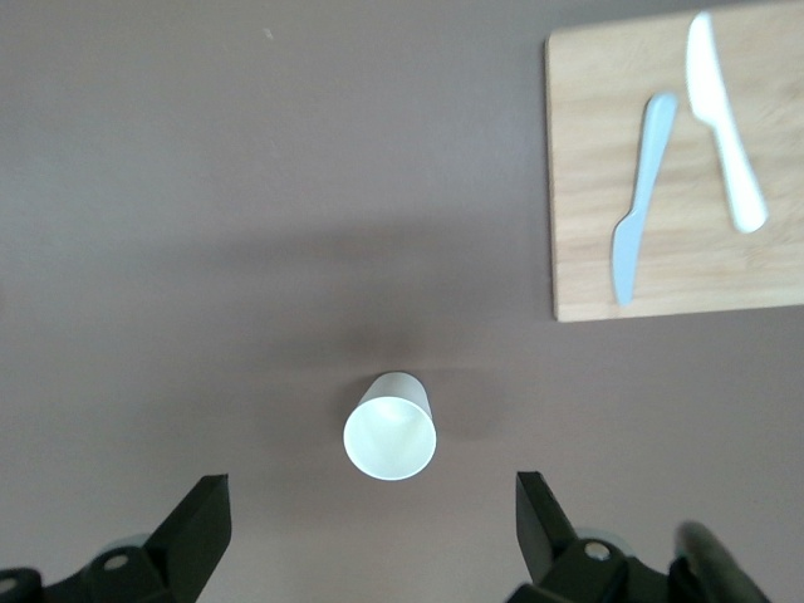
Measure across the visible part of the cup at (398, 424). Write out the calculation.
True size ≈ 7.8 cm
Edges: (345, 438), (430, 417)
Apparent size = √((430 − 345)² + (438 − 417)²) = 88 px
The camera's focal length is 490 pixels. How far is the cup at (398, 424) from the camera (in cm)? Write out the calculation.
Depth = focal length × true size / apparent size = 490 × 7.8 / 88 = 43.4 cm
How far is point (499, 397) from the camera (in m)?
0.467
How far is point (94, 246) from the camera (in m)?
0.460
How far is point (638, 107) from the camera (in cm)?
38.8
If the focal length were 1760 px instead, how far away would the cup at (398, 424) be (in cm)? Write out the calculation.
Depth = focal length × true size / apparent size = 1760 × 7.8 / 88 = 156.0 cm
